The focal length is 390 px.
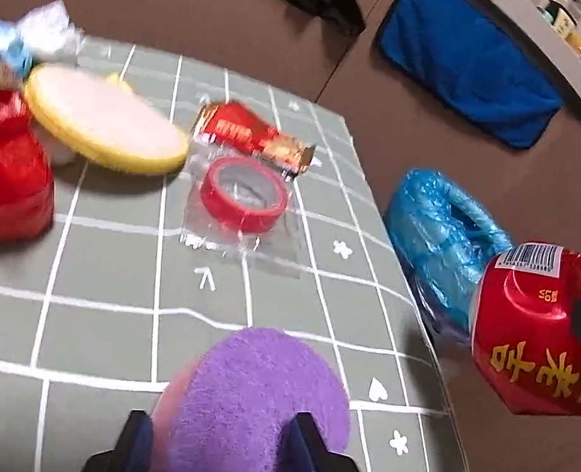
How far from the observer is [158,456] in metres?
0.092

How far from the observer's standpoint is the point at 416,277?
0.385m

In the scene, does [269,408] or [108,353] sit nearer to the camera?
[269,408]

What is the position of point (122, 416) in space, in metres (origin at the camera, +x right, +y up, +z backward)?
(-0.060, -0.065, -0.120)

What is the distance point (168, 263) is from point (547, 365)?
0.600 ft

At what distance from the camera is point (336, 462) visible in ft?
0.285

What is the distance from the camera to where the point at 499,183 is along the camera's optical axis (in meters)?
0.685

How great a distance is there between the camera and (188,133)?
273 mm

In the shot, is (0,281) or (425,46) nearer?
(0,281)

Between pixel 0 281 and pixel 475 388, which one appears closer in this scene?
pixel 0 281

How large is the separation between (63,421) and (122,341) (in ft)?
0.139

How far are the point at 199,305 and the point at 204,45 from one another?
1.640ft

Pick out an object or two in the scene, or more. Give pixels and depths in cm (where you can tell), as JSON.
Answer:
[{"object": "red tape roll", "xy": [243, 193]}, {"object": "snack wrapper", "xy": [255, 136], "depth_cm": 28.9}]

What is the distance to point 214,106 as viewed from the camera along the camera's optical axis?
295 millimetres

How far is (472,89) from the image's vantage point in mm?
561

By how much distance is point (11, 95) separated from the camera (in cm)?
11.2

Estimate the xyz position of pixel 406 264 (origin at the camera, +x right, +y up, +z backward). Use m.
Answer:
(0.122, -0.026, -0.395)

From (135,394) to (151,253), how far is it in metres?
0.074
